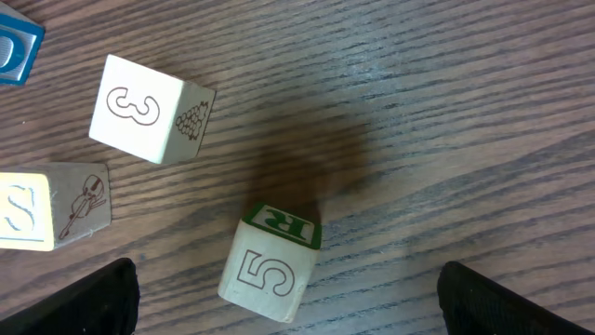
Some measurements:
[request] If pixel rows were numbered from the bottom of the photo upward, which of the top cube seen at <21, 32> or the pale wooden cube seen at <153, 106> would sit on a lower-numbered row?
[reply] the pale wooden cube
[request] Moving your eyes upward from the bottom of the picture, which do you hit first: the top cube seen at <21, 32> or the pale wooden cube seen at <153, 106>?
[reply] the pale wooden cube
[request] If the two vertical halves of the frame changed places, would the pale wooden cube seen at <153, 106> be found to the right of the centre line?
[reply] yes
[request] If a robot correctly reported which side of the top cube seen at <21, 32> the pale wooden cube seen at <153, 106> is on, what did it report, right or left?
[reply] right
